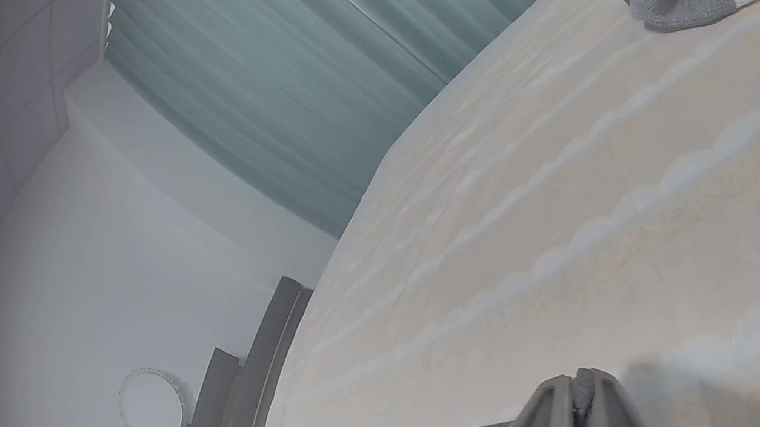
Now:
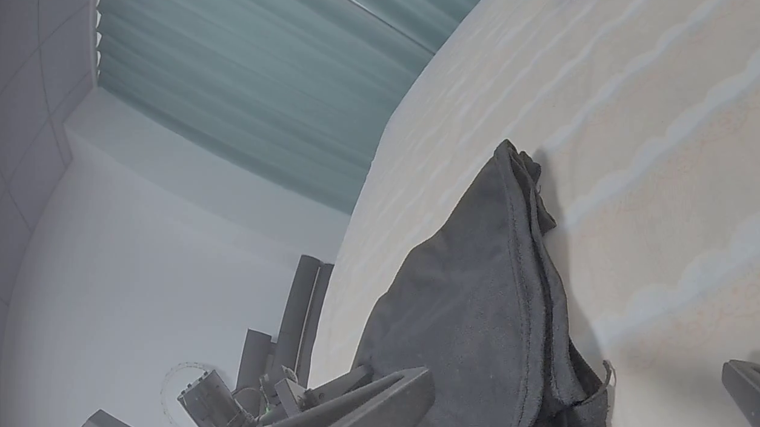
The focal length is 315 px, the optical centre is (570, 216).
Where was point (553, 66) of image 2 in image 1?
[650, 148]
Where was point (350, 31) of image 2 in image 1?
[359, 47]
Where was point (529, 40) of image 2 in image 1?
[584, 87]
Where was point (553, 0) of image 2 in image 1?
[622, 32]
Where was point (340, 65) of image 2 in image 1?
[345, 81]
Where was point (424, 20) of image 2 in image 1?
[439, 45]
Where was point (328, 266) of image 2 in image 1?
[308, 291]
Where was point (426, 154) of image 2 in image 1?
[412, 227]
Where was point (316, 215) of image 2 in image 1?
[302, 235]
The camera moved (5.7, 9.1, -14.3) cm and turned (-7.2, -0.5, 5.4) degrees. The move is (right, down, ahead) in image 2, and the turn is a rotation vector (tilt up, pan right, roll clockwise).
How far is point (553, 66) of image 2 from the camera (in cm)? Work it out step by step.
Match in image 1: (650, 148)
Lens distortion: too large to triangulate
Estimated depth: about 29.9 cm
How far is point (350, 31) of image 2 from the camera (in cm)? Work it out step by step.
Match in image 1: (359, 47)
Lens distortion: too large to triangulate
Estimated depth: about 126.0 cm
